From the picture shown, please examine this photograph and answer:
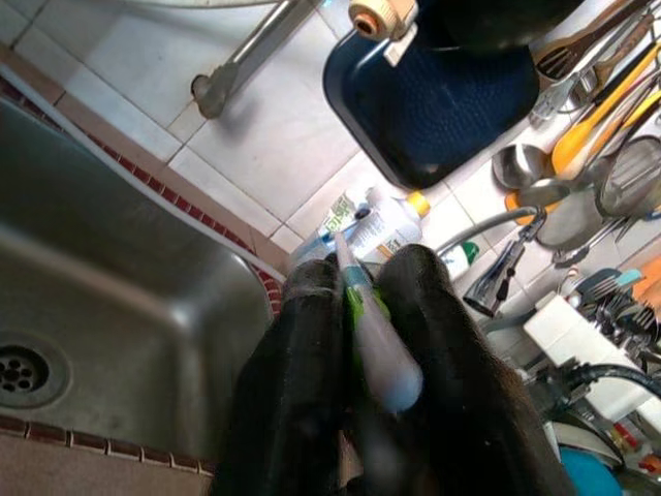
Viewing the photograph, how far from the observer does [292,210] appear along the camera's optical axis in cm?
65.5

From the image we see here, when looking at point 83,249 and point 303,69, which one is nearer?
point 83,249

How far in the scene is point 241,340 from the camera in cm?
51.3

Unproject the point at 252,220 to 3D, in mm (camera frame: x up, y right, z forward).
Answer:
(40, -124, 640)

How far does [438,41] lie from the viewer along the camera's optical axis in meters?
0.50

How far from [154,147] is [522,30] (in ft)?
1.52

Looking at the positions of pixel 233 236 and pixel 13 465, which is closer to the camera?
pixel 13 465

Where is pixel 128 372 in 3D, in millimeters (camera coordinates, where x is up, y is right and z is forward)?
(-146, -236, 473)

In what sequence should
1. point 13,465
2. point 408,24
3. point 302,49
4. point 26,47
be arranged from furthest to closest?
point 302,49 → point 26,47 → point 408,24 → point 13,465

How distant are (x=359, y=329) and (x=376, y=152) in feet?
1.86

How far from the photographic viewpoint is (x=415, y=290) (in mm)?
76

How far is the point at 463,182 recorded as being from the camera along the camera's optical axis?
2.406 feet

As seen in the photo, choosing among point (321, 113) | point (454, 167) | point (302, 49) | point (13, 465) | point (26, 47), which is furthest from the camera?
point (454, 167)

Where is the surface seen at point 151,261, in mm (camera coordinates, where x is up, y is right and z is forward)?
(-20, -231, 522)

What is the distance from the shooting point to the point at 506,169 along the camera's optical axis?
699 mm

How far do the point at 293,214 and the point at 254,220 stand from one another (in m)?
0.06

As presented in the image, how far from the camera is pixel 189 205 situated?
52.0 cm

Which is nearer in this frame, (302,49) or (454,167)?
(302,49)

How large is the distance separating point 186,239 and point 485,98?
0.46 meters

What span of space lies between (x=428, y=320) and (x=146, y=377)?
1.650ft

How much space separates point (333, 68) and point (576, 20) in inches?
14.36

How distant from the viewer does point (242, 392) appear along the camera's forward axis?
6.2 centimetres

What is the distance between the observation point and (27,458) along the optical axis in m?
0.18
